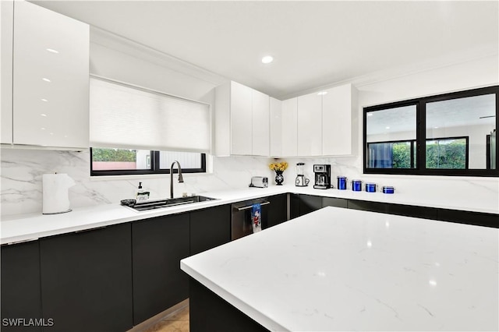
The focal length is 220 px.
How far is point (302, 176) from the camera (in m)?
3.54
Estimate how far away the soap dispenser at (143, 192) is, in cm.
221.5
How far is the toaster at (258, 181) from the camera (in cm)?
341.0
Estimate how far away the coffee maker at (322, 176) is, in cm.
325.6
